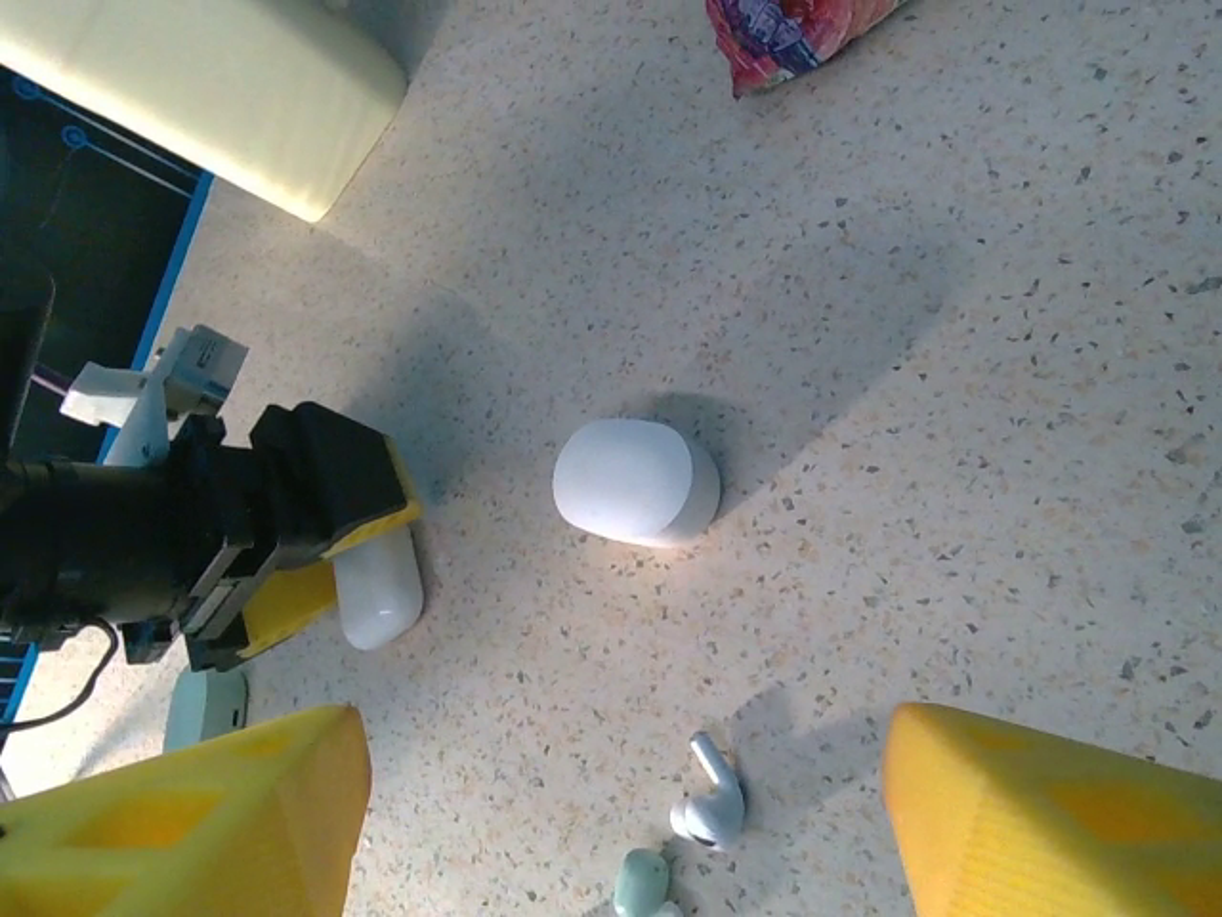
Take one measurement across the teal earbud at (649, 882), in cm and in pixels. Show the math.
Actual size ≈ 1.6 cm
Opposite edges: (615, 882), (669, 882)
Size in pixels = 669 - 615 = 54 px
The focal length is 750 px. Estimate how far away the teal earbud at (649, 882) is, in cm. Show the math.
Depth = focal length · actual size / size in pixels = 750 · 1.6 / 54 = 22.2 cm
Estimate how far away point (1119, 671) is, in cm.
17.4
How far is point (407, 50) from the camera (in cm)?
48.4
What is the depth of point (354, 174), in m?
0.483
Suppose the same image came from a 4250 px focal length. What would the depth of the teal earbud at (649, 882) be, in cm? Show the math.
Depth = focal length · actual size / size in pixels = 4250 · 1.6 / 54 = 125.9 cm
